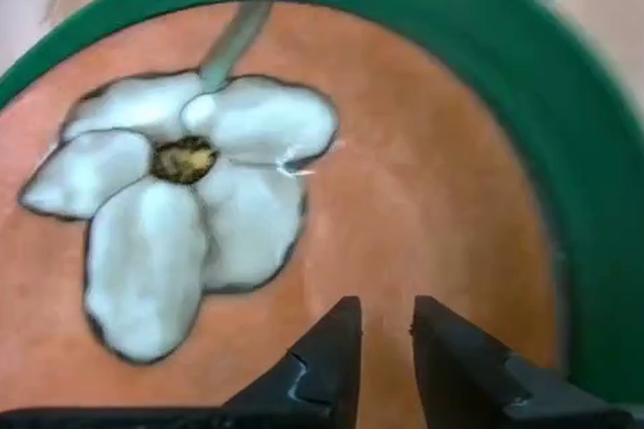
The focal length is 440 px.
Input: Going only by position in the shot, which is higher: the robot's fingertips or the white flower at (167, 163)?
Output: The white flower at (167, 163)
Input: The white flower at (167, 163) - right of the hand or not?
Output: No
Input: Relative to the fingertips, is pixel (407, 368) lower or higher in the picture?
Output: Lower
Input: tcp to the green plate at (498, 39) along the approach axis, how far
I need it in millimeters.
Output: 68 mm
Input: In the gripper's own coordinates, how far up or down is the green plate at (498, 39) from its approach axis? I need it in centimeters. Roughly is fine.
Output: 7 cm up
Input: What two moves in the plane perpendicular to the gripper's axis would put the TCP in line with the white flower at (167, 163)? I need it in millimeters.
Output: 81 mm to the left; 25 mm up
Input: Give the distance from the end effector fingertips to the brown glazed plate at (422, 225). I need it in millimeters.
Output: 43 mm
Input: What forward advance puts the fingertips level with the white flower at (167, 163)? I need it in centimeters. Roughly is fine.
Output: 7 cm
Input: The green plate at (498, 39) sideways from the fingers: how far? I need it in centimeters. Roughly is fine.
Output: 4 cm to the right
